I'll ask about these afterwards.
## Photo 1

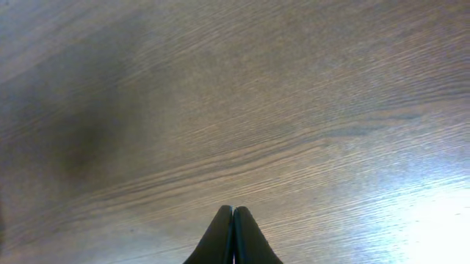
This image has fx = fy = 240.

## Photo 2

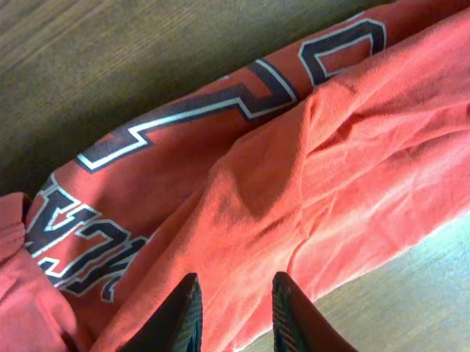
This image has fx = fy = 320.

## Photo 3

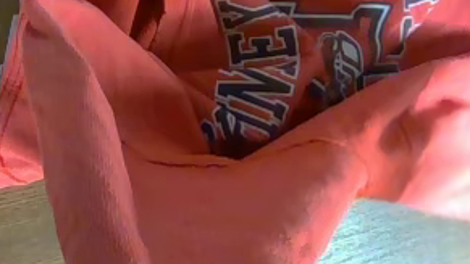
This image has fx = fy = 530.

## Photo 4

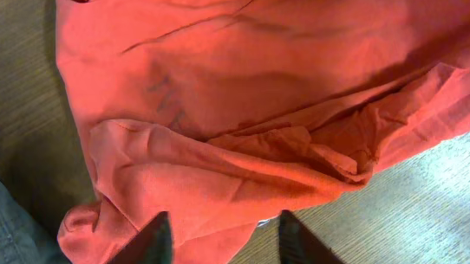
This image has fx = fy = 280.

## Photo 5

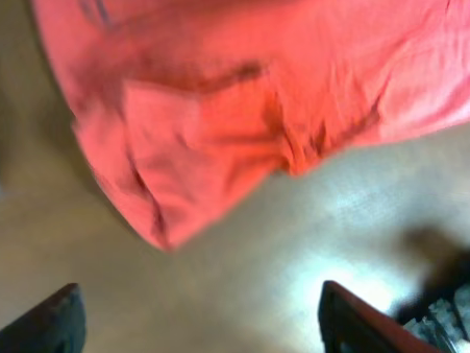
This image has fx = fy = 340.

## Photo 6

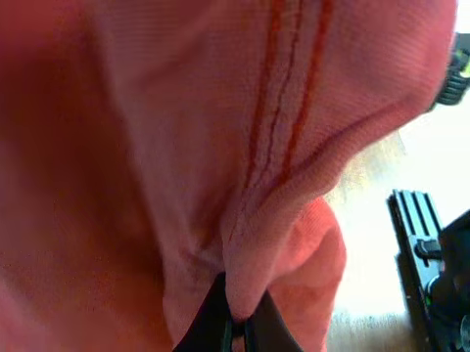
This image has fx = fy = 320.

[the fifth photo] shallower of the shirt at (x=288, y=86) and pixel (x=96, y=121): Pixel (x=96, y=121)
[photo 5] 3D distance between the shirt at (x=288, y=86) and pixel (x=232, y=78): 63 mm
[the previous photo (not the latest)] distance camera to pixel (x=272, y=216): 351 mm
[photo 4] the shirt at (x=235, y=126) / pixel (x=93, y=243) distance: 132 mm
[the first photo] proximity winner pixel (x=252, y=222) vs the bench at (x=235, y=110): Pixel (x=252, y=222)
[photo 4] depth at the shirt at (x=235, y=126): 235 mm
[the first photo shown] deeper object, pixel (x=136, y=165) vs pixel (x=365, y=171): Pixel (x=136, y=165)
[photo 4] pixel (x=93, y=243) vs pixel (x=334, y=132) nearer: Pixel (x=93, y=243)
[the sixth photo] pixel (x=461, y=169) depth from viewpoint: 1584 mm
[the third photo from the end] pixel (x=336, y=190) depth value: 188 mm
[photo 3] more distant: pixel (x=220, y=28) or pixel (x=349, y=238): Pixel (x=349, y=238)
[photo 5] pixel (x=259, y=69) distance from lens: 352 mm
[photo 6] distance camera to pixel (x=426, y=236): 468 mm
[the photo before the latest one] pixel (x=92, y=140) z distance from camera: 252 mm
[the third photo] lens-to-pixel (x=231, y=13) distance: 326 mm
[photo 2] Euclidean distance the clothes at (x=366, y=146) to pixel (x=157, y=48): 118 mm
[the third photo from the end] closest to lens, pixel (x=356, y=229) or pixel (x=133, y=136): Pixel (x=133, y=136)
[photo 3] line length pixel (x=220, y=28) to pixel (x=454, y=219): 295 mm
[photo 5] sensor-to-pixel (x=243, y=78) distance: 344 mm
